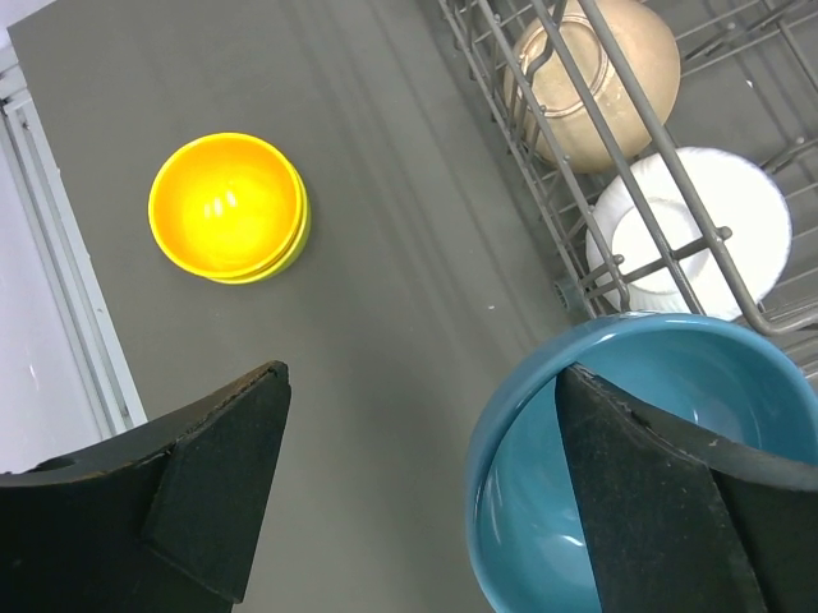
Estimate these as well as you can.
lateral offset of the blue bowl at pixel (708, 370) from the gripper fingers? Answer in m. Right 0.096 m
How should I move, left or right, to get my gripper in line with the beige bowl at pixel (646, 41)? Right
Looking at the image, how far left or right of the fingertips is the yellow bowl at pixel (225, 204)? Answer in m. Left 0.154 m
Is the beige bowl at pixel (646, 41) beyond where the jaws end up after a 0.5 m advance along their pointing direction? Nope
